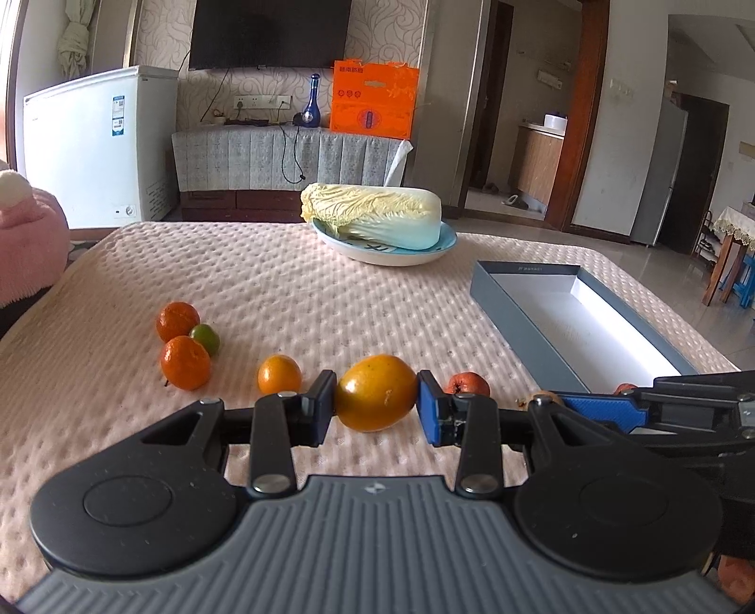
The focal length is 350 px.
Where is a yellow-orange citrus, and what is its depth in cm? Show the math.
Pixel: (375, 393)
Edge pixels: (340, 421), (409, 367)
Size in pixels = sqrt((409 - 340)**2 + (421 - 367)**2) = 88 px
Real size ~ 3.7 cm
Depth = focal length * real size / size in pixels = 350 * 3.7 / 88 = 14.7 cm
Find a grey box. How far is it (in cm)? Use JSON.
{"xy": [524, 269], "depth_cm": 41.7}
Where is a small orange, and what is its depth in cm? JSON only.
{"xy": [278, 374], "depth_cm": 23.2}
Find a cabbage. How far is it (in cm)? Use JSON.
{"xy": [373, 216], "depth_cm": 45.8}
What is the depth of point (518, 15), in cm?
252.7
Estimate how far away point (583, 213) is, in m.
2.498
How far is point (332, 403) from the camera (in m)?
0.134
